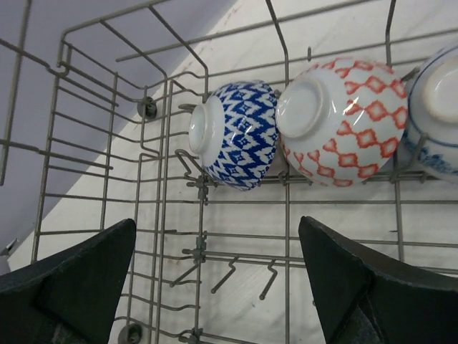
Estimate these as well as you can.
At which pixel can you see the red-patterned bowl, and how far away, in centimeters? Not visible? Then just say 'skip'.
x=340, y=122, 20.0cm
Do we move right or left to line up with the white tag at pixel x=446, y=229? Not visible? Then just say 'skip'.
skip
